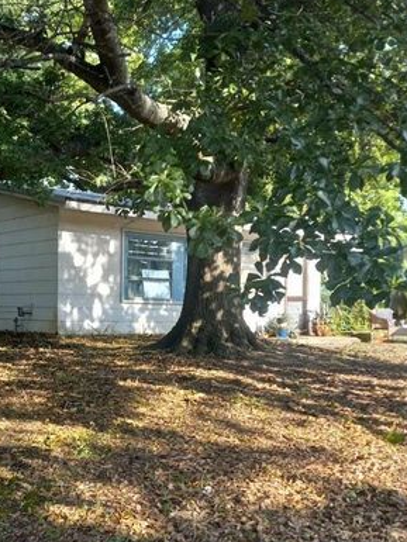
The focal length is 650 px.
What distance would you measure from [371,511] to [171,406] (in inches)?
97.7

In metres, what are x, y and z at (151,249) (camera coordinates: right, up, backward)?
(-1.11, 0.44, -13.71)

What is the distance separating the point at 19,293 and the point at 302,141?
11107 mm

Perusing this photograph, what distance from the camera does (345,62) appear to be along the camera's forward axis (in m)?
3.37

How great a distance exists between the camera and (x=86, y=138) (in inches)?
367

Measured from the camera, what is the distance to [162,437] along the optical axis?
4.96 m

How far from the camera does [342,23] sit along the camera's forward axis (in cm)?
408

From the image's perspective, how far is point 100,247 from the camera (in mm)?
12836

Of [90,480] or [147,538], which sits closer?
[147,538]

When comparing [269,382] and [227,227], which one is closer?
[227,227]

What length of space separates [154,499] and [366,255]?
2.25 m

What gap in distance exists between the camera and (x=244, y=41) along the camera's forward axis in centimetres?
391

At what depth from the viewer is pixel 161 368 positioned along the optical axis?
25.5ft

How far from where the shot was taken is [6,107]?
371 inches

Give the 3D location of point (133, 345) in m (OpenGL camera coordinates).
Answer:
(-1.16, -1.23, -10.58)

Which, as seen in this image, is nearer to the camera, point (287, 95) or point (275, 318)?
point (287, 95)

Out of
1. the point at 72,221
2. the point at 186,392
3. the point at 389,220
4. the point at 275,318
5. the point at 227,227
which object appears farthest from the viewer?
the point at 275,318

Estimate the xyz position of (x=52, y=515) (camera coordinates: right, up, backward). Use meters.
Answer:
(-0.83, -1.35, -3.47)

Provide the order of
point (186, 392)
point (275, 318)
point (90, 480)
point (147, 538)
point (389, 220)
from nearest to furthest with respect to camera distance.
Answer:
point (389, 220) < point (147, 538) < point (90, 480) < point (186, 392) < point (275, 318)

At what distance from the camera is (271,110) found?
3284 millimetres

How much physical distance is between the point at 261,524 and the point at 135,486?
0.85m

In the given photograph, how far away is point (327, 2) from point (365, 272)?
2691 millimetres

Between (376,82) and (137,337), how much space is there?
964cm
